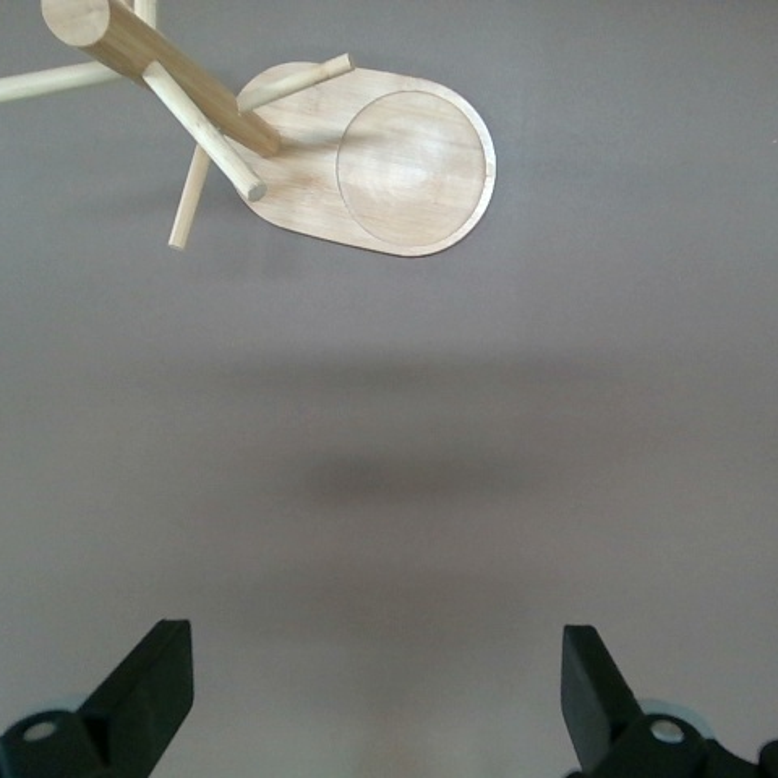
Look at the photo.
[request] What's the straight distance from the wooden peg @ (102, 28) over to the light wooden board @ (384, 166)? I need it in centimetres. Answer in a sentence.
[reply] distance from the wooden peg @ (102, 28) to the light wooden board @ (384, 166) is roughly 29.7 cm
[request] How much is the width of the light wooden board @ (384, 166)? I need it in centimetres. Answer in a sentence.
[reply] In reality, the light wooden board @ (384, 166) is 17.2 cm wide.
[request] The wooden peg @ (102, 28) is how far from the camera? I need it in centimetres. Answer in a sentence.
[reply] The camera is separated from the wooden peg @ (102, 28) by 22.4 cm.
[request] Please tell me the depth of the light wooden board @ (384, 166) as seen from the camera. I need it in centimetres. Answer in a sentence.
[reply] From the viewpoint of this photo, the light wooden board @ (384, 166) is 50.3 cm away.
